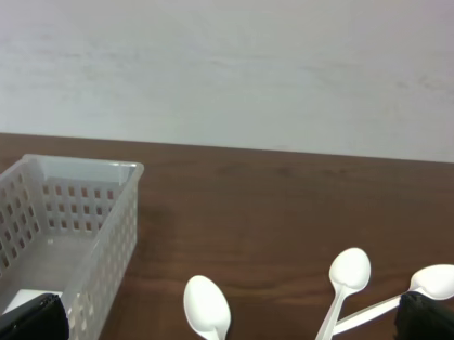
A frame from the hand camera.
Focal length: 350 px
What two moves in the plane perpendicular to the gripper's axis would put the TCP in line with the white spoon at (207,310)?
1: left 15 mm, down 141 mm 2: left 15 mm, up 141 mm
1
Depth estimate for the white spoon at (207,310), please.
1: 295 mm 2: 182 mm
1
